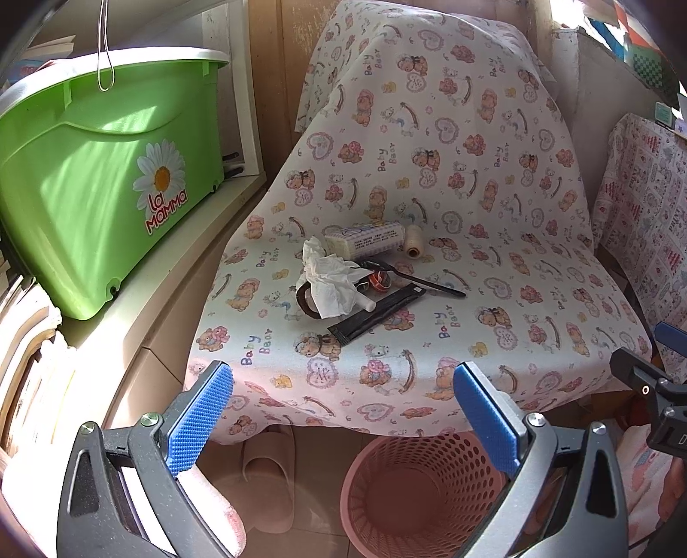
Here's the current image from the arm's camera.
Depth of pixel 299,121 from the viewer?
approximately 46.7 cm
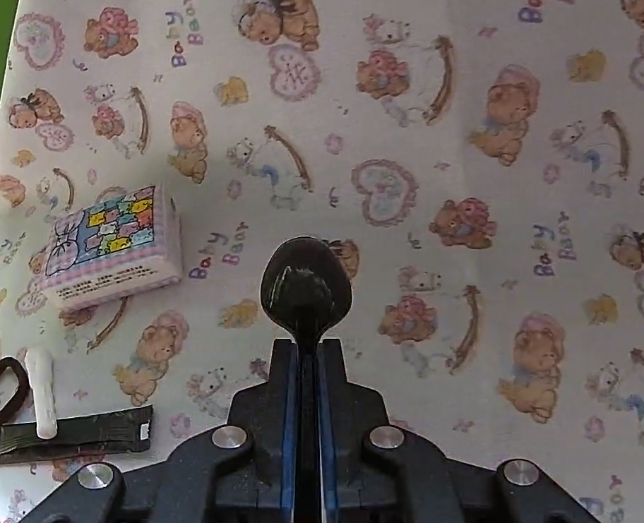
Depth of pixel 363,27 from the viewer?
approximately 16.2 cm
